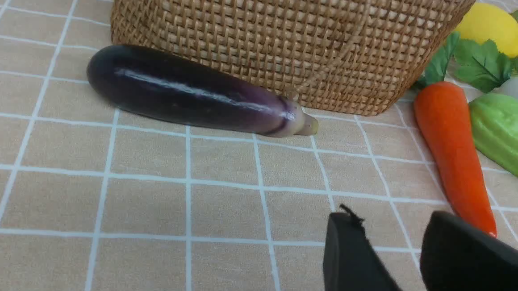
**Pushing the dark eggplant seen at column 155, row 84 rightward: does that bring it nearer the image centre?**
yes

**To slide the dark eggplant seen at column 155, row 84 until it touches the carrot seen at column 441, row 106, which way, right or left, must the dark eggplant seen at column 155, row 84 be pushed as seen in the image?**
right

